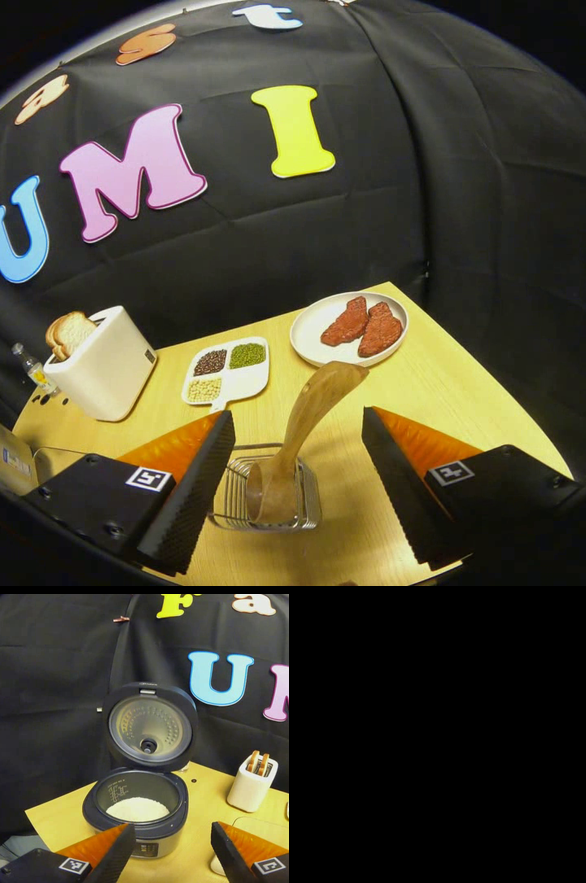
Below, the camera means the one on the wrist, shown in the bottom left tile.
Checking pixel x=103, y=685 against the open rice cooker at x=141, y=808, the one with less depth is the open rice cooker at x=141, y=808.
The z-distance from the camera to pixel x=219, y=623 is 643 mm.
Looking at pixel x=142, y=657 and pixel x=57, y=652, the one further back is pixel x=142, y=657.
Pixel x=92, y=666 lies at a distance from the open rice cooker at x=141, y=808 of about 952 mm.
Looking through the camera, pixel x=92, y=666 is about 960 mm away.
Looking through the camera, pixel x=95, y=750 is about 1120 mm away.
